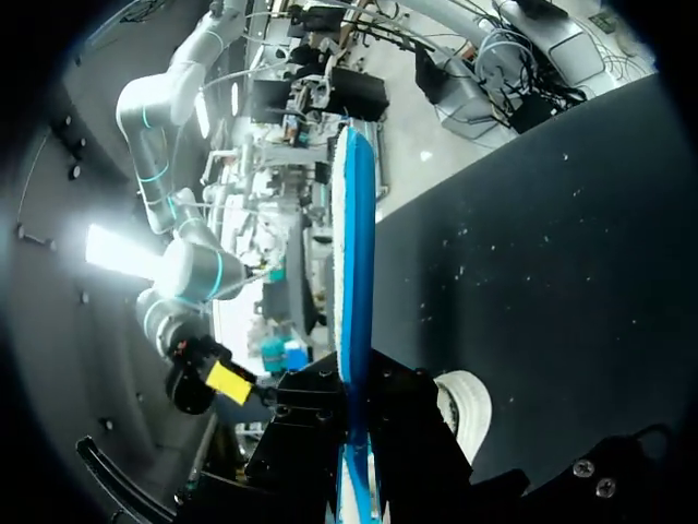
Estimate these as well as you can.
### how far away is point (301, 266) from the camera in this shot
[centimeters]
Looks like 129.9 cm.

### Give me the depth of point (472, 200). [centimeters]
The camera is 19.7 cm from point (472, 200).

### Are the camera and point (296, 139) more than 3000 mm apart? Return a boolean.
False

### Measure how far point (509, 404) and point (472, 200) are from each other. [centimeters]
About 19.5 cm.

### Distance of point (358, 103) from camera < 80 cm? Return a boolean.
False

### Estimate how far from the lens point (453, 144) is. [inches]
41.9 in.

